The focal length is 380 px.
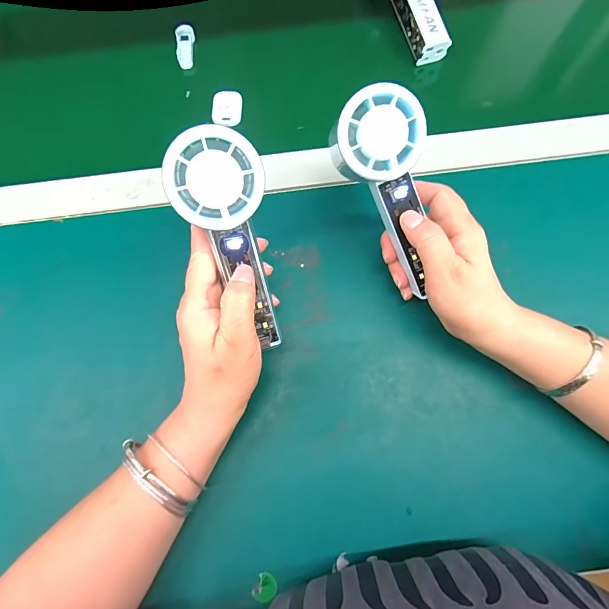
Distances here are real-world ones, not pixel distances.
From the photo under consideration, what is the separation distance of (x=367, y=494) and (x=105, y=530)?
7.44 inches

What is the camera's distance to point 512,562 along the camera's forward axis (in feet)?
0.763

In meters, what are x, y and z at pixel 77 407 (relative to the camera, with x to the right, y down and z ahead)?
(-0.195, 0.088, 0.321)

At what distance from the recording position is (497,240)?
0.379 m

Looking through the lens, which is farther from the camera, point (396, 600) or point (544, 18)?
point (544, 18)

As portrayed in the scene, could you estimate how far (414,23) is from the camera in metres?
0.391

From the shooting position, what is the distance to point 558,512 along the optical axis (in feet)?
0.979

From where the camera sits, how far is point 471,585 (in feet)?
0.698

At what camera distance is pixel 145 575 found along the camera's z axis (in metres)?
0.257

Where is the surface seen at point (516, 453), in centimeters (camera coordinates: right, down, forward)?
(17.3, 12.2, 30.8)

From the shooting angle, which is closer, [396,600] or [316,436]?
[396,600]

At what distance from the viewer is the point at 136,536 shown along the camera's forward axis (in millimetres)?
244

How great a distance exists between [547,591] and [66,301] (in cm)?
41.6

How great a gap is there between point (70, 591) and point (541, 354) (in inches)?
13.46

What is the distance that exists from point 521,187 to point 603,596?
0.331 m

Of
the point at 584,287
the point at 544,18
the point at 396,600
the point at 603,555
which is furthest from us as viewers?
the point at 544,18

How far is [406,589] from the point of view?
0.716 feet

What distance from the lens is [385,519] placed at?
29.7 centimetres

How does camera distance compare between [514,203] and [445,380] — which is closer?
[445,380]

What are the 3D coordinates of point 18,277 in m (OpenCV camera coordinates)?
(-0.267, -0.025, 0.351)

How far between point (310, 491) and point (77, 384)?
0.221 meters

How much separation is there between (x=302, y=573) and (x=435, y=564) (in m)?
0.107

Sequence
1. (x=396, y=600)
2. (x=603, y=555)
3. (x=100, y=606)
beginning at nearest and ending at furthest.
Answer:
1. (x=396, y=600)
2. (x=100, y=606)
3. (x=603, y=555)
